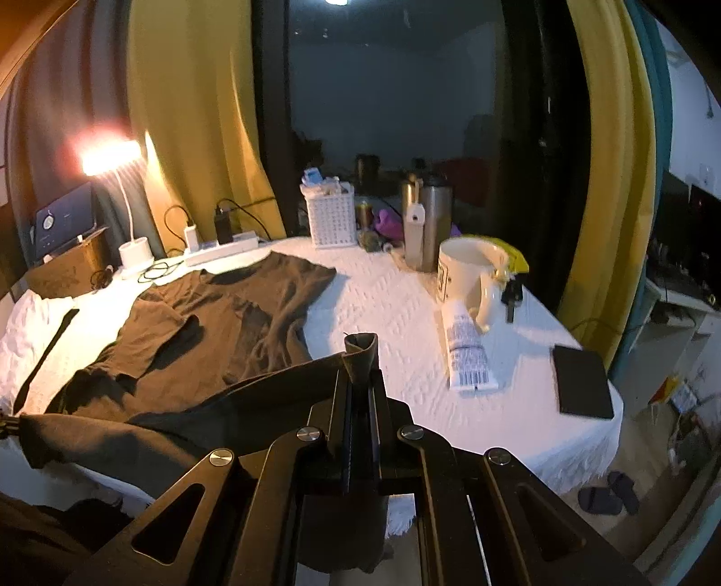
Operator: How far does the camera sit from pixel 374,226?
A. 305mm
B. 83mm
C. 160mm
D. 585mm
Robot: D
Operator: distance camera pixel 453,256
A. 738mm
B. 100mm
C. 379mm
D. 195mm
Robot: C
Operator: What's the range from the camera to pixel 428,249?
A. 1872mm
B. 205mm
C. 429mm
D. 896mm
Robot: C
